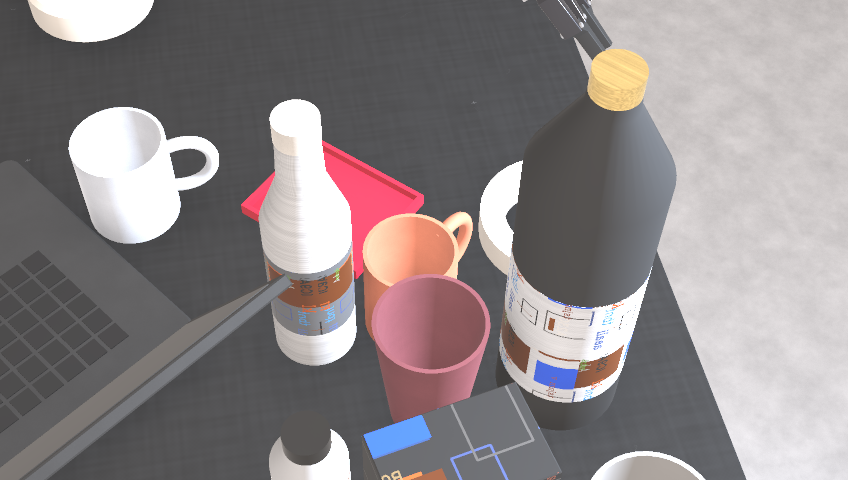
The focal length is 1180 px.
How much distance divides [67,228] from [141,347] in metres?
0.130

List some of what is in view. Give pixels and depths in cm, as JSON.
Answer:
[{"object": "cup", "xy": [429, 339], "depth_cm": 82.5}, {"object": "bottle", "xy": [307, 242], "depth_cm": 75.0}]

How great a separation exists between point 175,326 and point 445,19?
40.2 cm

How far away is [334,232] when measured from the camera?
0.756 meters

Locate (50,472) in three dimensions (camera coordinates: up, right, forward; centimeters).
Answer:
(-12.0, -19.2, 60.9)

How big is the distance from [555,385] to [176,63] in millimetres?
477

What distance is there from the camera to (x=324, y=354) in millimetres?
853

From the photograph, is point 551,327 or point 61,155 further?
point 61,155

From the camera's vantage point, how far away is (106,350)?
85.3 cm

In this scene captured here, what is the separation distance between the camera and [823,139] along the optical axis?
2282mm

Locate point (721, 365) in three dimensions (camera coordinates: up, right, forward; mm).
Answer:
(-209, 495, 1969)

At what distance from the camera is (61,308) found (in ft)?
2.871

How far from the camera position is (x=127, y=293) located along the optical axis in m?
0.884

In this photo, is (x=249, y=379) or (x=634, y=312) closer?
(x=634, y=312)

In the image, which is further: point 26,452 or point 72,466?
point 72,466

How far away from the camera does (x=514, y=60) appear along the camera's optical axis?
1.060 meters

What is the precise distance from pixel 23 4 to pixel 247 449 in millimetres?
516

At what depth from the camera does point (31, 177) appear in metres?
0.951
